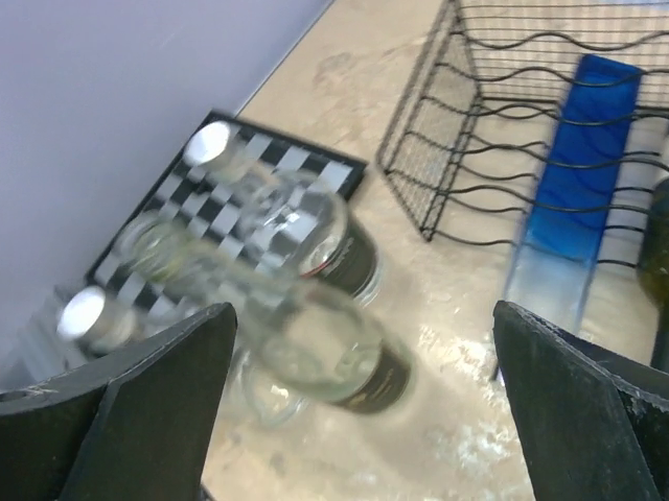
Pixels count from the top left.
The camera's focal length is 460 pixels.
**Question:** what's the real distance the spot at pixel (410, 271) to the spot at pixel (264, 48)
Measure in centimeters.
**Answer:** 49.1 centimeters

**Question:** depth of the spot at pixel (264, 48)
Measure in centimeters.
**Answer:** 75.5 centimeters

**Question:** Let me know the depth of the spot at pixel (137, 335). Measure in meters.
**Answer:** 0.312 meters

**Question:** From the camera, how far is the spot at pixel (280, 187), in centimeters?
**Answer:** 35.1 centimeters

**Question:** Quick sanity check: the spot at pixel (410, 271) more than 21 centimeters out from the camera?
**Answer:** yes

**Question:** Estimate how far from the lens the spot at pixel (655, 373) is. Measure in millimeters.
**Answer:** 83 millimeters

